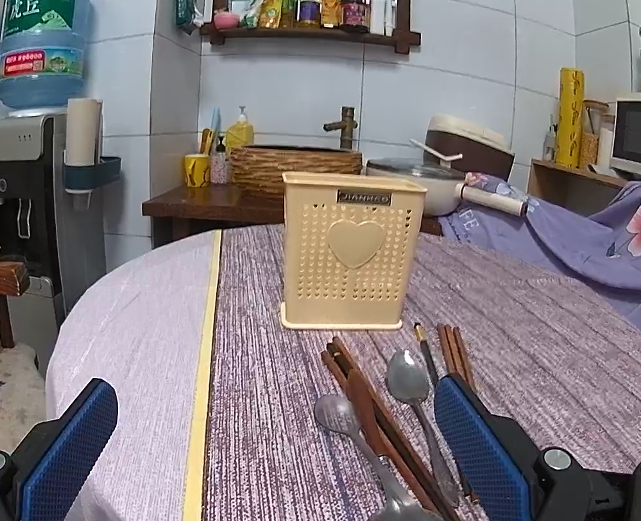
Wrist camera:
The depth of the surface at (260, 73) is 130 centimeters.
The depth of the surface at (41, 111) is 77 centimeters.
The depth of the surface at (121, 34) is 89 centimeters.
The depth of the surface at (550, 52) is 122 centimeters.
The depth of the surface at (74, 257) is 92 centimeters.
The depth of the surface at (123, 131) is 98 centimeters.
